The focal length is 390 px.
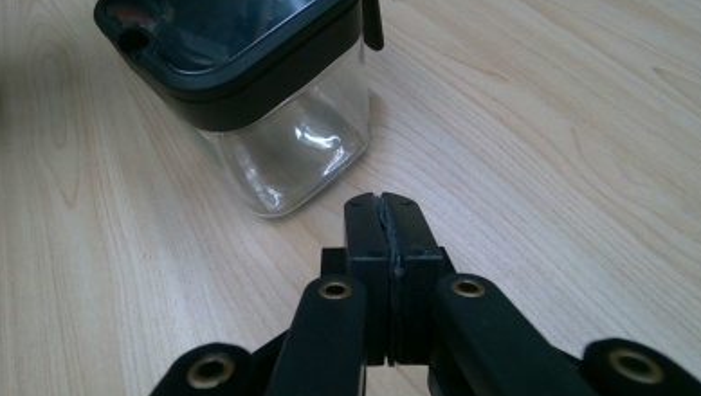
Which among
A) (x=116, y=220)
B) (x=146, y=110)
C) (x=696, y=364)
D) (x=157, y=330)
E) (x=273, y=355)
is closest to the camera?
(x=273, y=355)

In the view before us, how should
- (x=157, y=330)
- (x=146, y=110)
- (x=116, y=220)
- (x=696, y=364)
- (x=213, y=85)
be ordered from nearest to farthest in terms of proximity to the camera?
(x=213, y=85)
(x=696, y=364)
(x=157, y=330)
(x=116, y=220)
(x=146, y=110)

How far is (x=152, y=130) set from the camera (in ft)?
0.738

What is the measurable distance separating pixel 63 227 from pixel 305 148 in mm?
134

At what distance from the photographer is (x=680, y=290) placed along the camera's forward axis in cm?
14.6

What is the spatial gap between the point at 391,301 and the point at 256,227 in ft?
0.376

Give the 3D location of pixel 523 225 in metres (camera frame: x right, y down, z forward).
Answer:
(0.073, 0.012, 0.167)

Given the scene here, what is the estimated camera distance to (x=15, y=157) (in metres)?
0.227

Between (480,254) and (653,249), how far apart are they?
66 mm

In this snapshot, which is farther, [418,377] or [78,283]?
[78,283]

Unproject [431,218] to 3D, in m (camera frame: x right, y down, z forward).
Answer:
(0.036, 0.009, 0.174)

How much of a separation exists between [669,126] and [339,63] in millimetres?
160

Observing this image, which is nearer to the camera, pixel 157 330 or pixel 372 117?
pixel 157 330

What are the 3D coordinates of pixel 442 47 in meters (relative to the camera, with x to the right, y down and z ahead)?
(0.055, -0.089, 0.233)

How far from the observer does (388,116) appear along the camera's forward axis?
0.209 metres

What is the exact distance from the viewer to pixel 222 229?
0.183 meters

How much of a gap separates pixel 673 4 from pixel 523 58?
9.7 centimetres

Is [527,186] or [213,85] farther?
[527,186]

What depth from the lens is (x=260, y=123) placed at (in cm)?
13.3

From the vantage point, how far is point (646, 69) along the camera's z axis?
20.5 centimetres

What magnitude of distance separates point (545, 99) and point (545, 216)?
0.070 m

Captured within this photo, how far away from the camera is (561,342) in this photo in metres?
0.141

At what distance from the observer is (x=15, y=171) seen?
220 millimetres
